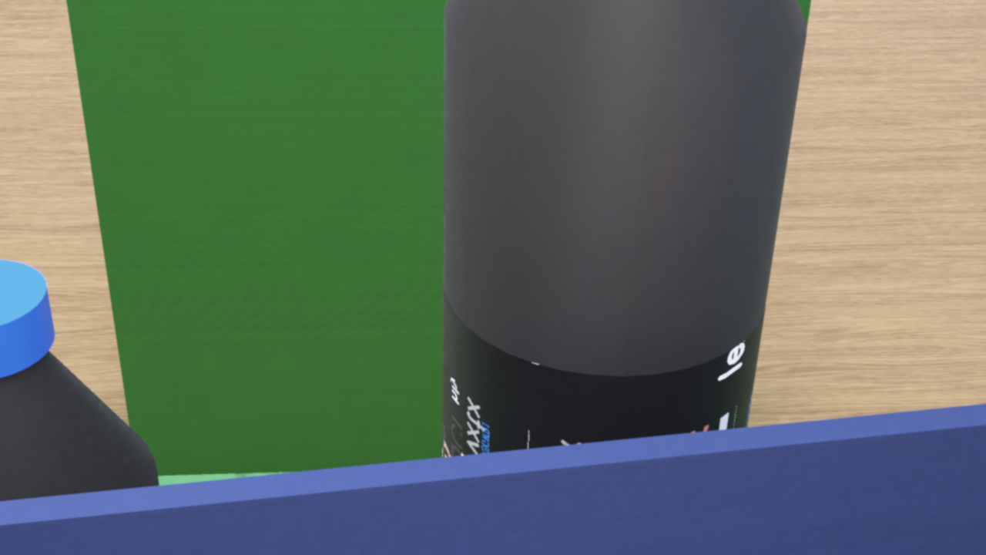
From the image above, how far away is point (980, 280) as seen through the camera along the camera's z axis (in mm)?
2166

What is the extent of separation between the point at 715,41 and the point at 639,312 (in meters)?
0.068

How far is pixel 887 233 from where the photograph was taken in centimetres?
228.6

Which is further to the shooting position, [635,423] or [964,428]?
[635,423]

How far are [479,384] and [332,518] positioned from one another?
0.086 m

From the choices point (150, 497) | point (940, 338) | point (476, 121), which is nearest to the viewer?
point (150, 497)

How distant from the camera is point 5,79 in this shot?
2.739 meters

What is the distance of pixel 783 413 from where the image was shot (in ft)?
6.097

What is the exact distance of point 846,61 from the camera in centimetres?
291.6

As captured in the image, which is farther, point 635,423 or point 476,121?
point 635,423

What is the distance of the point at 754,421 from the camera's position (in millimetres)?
1842

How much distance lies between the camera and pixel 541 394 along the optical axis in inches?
13.58

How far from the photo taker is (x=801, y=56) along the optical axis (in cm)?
32.3

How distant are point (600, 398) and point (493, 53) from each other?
0.298ft

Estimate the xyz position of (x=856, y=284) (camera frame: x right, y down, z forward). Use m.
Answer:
(0.570, 0.010, 2.148)

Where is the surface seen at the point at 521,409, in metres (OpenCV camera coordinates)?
(0.007, 0.034, 0.350)

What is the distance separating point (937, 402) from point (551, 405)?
5.447 ft

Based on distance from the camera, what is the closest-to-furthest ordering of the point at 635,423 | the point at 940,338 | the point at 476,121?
the point at 476,121
the point at 635,423
the point at 940,338

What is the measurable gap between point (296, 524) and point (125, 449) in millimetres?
71

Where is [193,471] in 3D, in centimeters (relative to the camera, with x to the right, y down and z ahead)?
(-37.0, 23.9, 168.9)

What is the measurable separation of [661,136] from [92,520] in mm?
144

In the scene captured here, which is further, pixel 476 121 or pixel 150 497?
pixel 476 121

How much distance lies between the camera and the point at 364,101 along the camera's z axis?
1445 millimetres
